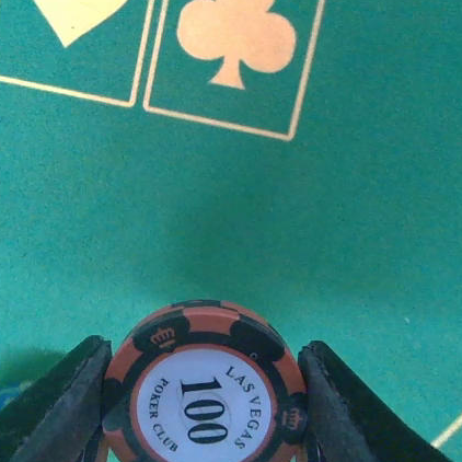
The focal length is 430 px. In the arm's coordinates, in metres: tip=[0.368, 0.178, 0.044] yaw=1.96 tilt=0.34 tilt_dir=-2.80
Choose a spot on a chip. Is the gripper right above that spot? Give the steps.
Chip: pixel (206, 397)
Going straight down, the gripper lands at: (207, 363)
Error right in the image ≈ 0.000 m
Error up in the image ≈ 0.002 m
Image right, in the arm's axes = (cos(yaw), sin(yaw)) = (cos(1.96), sin(1.96)) = (-0.379, 0.925)
Image up, in the arm's axes = (-sin(yaw), cos(yaw)) = (-0.925, -0.379)
Move = error right × image right + error up × image up = 0.000 × (-0.379, 0.925) + 0.002 × (-0.925, -0.379) = (-0.002, -0.001) m
Goal = tip + move = (0.368, 0.178) + (-0.002, -0.001) = (0.366, 0.177) m
Distance to move = √((-0.002)² + (-0.001)²) = 0.002 m
Lined up (within 0.02 m)? 0.002 < 0.02, so yes
